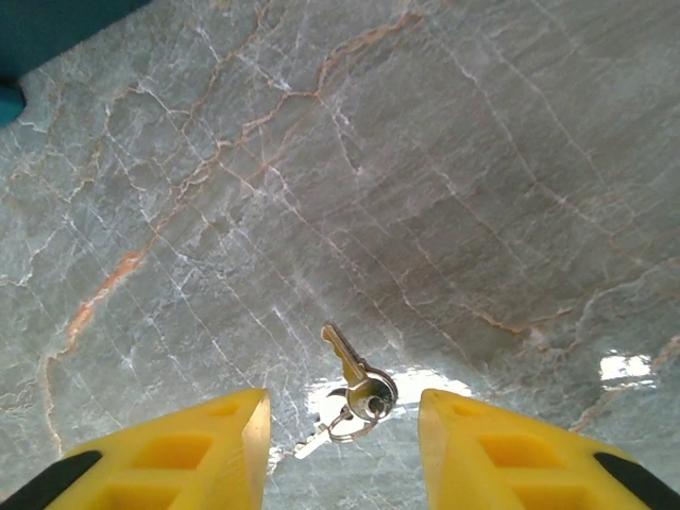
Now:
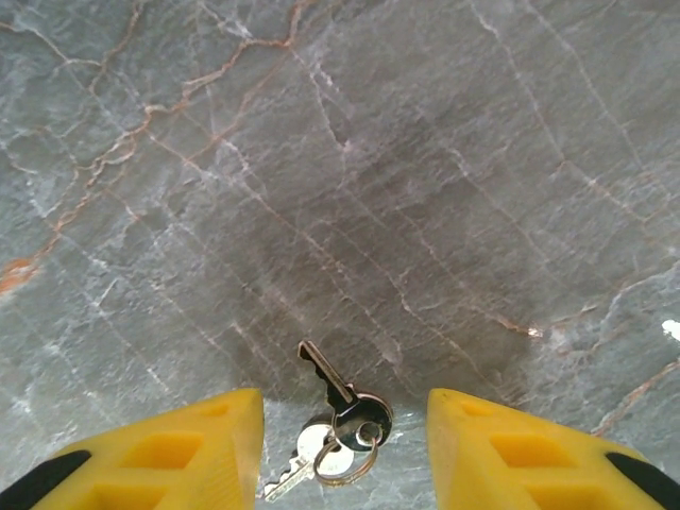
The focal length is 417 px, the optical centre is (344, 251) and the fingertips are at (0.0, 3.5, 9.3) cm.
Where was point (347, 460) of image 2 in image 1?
[359, 429]
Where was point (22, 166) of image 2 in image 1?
[137, 185]
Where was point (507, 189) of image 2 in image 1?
[488, 206]
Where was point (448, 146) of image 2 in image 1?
[439, 170]
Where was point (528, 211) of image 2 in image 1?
[507, 225]
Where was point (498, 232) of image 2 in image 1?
[482, 241]
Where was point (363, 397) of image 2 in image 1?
[371, 376]
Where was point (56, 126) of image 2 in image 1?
[159, 157]
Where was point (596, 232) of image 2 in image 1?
[568, 243]
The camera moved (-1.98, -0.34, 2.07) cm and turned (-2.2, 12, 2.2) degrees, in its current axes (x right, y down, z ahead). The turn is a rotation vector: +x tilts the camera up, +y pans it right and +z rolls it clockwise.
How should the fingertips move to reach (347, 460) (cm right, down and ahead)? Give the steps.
Same point in image 1: (359, 429)
Lens distortion: small
Without the rotation = (359, 429) rotated by (2.2, -12, -2.2) degrees = (278, 413)
Parallax in x = 278 - 347 = -69 px
Pixels from centre = 278 - 344 = -66 px
Depth = (focal length * move right - pixels from centre * move ahead) / parallax = (417 * (-1.98) - (-66) * 2.07) / (-69) = (-825.66 - (-136.62)) / (-69) = -689.04 / (-69) = 10.0 cm
Right of the camera = (x - centre x) * depth / focal length = (347 - 344) * 10.0 / 417 = 0.1 cm
Down from the camera = (y - centre y) * depth / focal length = (460 - 251) * 10.0 / 417 = 5.0 cm
Offset = (right, down, depth) - fingertips = (0.1, 5.0, 10.0) - (0.0, 3.5, 9.3) = (0.1, 1.5, 0.7) cm
If I closed now, would that point be between the fingertips? maybe
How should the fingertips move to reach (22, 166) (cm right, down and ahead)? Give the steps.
Same point in image 1: (137, 185)
Lens distortion: small
Without the rotation = (137, 185) rotated by (2.2, -12, -2.2) degrees = (8, 169)
Parallax in x = 8 - 22 = -14 px
Pixels from centre = 8 - 344 = -336 px
Depth = (focal length * move right - pixels from centre * move ahead) / parallax = (417 * (-1.98) - (-336) * 2.07) / (-14) = (-825.66 - (-695.52)) / (-14) = -130.14 / (-14) = 9.3 cm
Right of the camera = (x - centre x) * depth / focal length = (22 - 344) * 9.3 / 417 = -7.2 cm
Down from the camera = (y - centre y) * depth / focal length = (166 - 251) * 9.3 / 417 = -1.9 cm
Offset = (right, down, depth) - fingertips = (-7.2, -1.9, 9.3) - (0.0, 3.5, 9.3) = (-7.2, -5.4, 0.0) cm
If I closed now, would that point be between the fingertips? no
